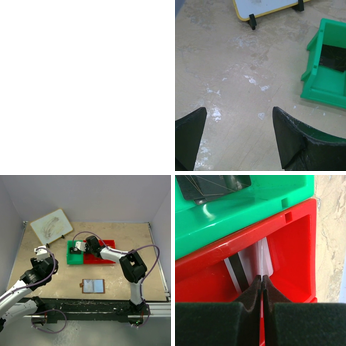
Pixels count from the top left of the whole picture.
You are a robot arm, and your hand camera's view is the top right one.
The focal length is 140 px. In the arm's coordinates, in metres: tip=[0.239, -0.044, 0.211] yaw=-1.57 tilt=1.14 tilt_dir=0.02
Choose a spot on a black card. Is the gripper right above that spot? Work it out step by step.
Black card: pixel (333, 57)
Where the gripper would land: (245, 121)
Error right in the image ≈ 0.230 m
Error up in the image ≈ 0.161 m
Image right, in the arm's axes = (cos(yaw), sin(yaw)) = (cos(-1.57), sin(-1.57)) = (0.001, -1.000)
Image up, in the arm's axes = (-sin(yaw), cos(yaw)) = (1.000, 0.001)
Move = error right · image right + error up · image up = 0.230 · (0.001, -1.000) + 0.161 · (1.000, 0.001) = (0.161, -0.230) m
Target = tip + move = (0.239, -0.044) + (0.161, -0.230) = (0.400, -0.274) m
Length of the move = √(0.161² + (-0.230)²) = 0.281 m
Lined up (within 0.02 m)? 0.281 ≥ 0.02, so no
